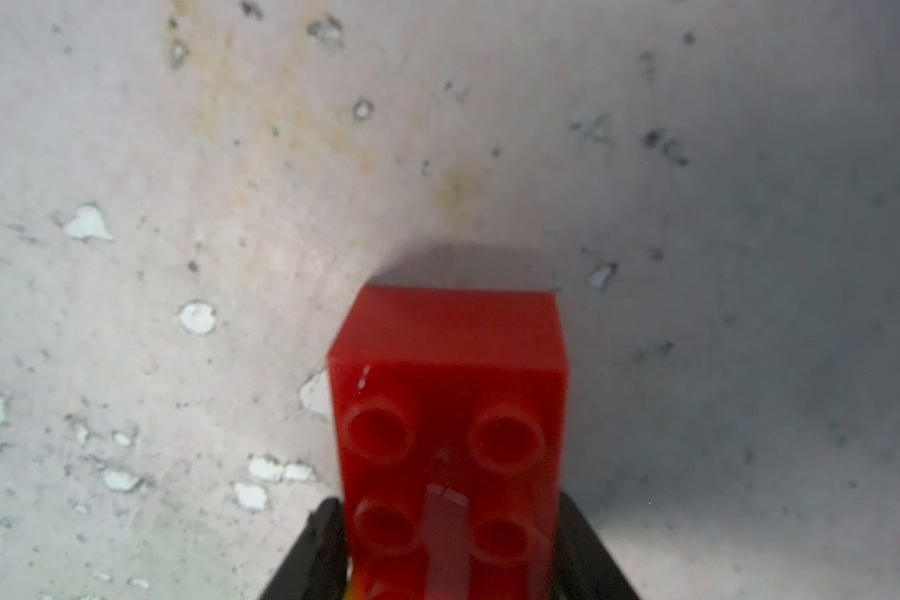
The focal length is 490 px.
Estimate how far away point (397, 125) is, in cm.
7.3
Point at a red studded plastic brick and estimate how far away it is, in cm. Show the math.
Location: (448, 363)
Edges: (340, 457), (559, 466)
Size in pixels = √((559 − 340)² + (466 − 457)²) = 219 px
Actual size ≈ 3.0 cm
Distance = focal length × actual size ÷ size in pixels = 490 × 3.0 ÷ 219 = 6.7 cm
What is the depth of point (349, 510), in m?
0.07
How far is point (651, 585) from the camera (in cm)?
9.9
